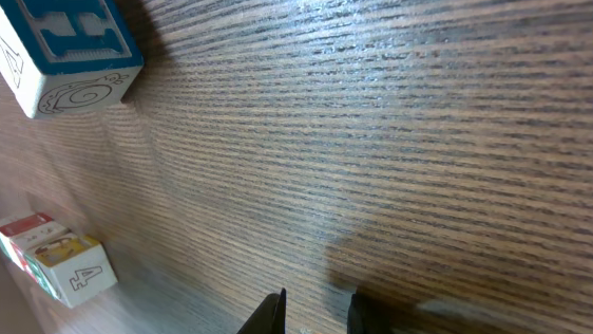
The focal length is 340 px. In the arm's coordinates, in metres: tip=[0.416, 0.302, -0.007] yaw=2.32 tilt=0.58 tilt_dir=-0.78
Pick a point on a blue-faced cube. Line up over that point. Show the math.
Blue-faced cube: at (64, 53)
Spot straight below the gripper: (332, 293)
Gap right in the picture ≈ -0.075 m
Gap up in the picture ≈ 0.064 m
Picture right, in the arm's axes = (cos(yaw), sin(yaw)) = (cos(2.32), sin(2.32)) = (-0.681, 0.732)
Picture up, in the arm's axes = (-sin(yaw), cos(yaw)) = (-0.732, -0.681)
Move = gap right × picture right + gap up × picture up = -0.075 × (-0.681, 0.732) + 0.064 × (-0.732, -0.681) = (0.004, -0.098) m
New position = tip + move = (0.416, 0.302) + (0.004, -0.098) = (0.420, 0.204) m
Distance to move = √(0.004² + (-0.098)²) = 0.098 m
Lined up before the move (within 0.02 m)? 0.098 ≥ 0.02, so no
